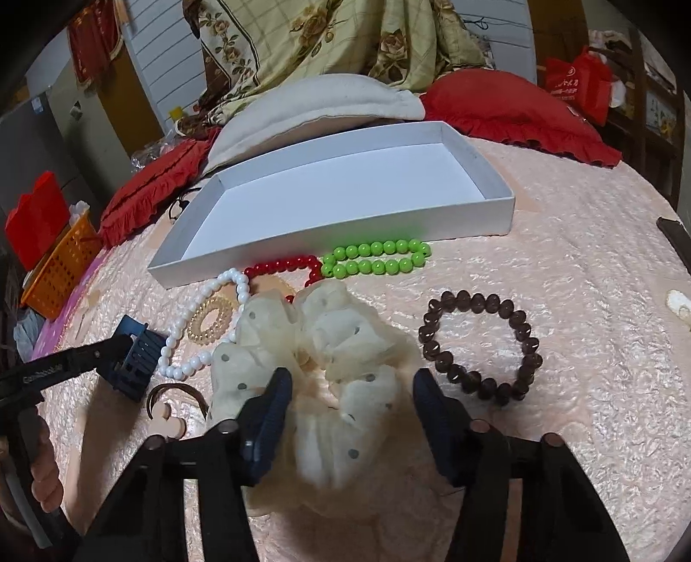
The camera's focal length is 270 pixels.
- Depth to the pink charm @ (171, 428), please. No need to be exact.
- 137 millimetres
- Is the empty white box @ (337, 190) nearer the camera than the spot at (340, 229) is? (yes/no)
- no
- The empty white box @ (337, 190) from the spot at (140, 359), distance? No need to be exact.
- 248 millimetres
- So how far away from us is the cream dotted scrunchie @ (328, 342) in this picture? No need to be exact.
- 123 millimetres
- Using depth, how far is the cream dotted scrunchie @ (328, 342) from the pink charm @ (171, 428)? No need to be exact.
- 129 millimetres
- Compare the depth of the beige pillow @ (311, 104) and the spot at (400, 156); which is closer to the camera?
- the spot at (400, 156)
